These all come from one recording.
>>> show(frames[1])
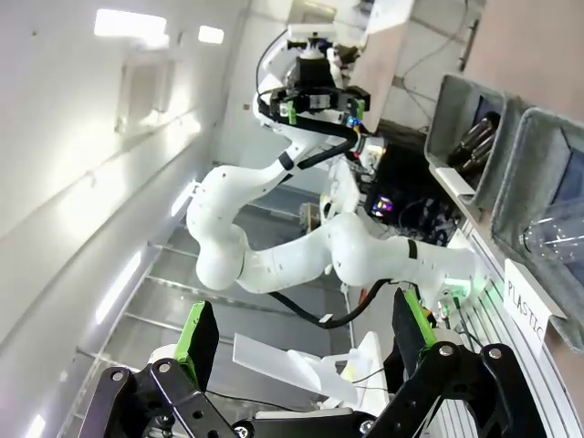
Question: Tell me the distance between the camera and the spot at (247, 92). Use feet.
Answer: 17.2ft

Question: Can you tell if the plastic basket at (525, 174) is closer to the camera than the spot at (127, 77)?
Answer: Yes

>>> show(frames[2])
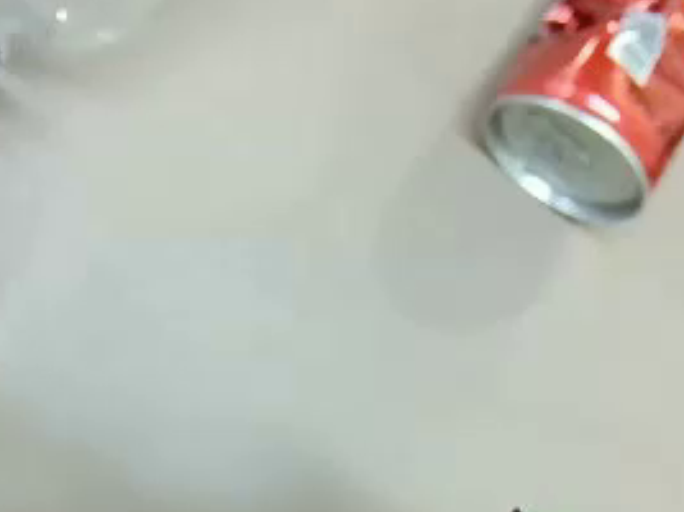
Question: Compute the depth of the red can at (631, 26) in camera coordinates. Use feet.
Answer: 0.8ft

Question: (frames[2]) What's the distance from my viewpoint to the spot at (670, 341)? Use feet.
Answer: 0.9ft

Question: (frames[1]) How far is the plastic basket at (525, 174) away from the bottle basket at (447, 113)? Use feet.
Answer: 1.1ft

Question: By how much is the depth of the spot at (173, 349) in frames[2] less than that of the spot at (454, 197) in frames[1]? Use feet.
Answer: 1.2ft

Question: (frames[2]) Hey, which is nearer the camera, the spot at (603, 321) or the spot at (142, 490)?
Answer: The spot at (142, 490)

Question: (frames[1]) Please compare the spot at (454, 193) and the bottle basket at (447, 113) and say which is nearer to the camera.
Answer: The spot at (454, 193)

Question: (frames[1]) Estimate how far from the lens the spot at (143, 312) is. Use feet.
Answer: 9.8ft

